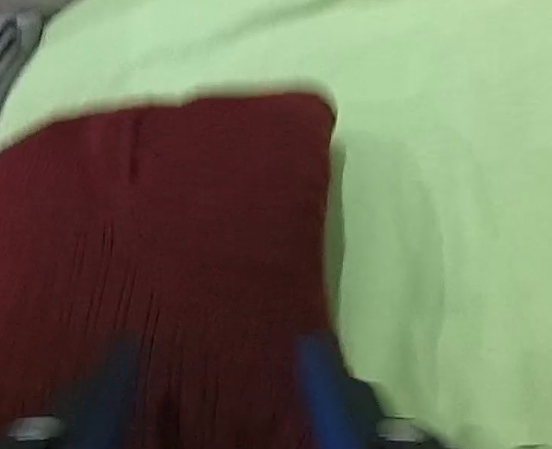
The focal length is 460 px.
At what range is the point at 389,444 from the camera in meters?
0.075

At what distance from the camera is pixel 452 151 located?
0.650 ft

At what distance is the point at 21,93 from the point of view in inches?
19.12

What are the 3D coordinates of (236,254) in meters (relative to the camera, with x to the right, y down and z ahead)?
(-0.014, 0.010, 0.161)

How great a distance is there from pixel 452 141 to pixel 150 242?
0.141 metres

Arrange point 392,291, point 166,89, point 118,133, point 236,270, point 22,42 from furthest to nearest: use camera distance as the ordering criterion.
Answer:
1. point 22,42
2. point 166,89
3. point 118,133
4. point 392,291
5. point 236,270

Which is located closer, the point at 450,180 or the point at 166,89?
the point at 450,180

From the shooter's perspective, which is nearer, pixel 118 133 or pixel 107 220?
pixel 107 220

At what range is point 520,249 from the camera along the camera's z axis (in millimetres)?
158

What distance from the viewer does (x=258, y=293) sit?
0.150m

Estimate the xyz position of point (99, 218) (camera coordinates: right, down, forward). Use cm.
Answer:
(-7.8, -0.3, 19.4)

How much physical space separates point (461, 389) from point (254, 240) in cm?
9.1

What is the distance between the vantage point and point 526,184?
0.556ft

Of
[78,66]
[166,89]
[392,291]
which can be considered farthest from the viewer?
[78,66]

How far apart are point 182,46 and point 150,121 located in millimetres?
156

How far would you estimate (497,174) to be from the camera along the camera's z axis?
0.589 ft

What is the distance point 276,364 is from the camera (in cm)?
13.6

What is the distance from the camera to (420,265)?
17.9cm

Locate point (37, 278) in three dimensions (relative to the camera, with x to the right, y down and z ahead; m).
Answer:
(-0.102, 0.024, 0.179)

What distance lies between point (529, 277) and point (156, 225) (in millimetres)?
146

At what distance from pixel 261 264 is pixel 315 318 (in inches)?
1.06

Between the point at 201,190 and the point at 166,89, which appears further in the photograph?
the point at 166,89

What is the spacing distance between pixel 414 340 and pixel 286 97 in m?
0.123
